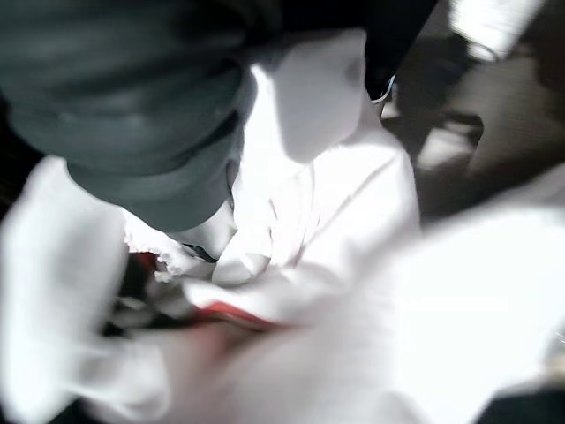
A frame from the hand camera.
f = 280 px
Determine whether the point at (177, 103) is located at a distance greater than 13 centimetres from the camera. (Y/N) N
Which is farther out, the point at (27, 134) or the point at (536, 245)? Of the point at (27, 134) and the point at (536, 245), the more distant from the viewpoint is the point at (536, 245).
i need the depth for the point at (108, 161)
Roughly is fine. The photo places the point at (108, 161) at a depth of 7 centimetres.
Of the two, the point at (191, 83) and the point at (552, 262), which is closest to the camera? Between the point at (552, 262) and the point at (191, 83), the nearer to the camera turns out to be the point at (191, 83).
